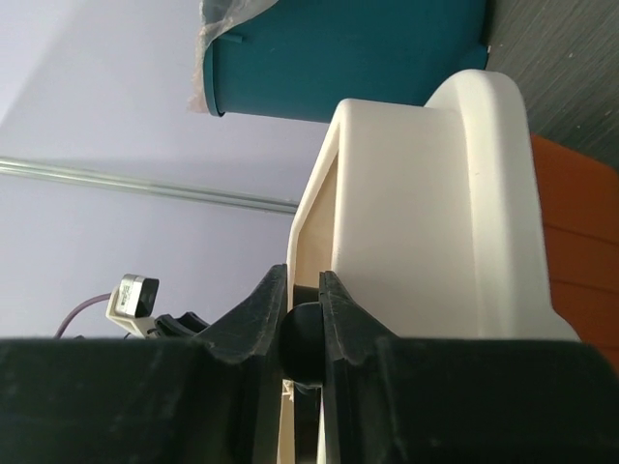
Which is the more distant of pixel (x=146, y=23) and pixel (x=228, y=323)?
pixel (x=146, y=23)
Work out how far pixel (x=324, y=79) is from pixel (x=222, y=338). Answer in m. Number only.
0.347
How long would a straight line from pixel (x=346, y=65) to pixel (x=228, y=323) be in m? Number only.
0.335
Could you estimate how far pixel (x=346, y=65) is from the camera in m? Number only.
0.365
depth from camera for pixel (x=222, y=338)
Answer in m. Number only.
0.078
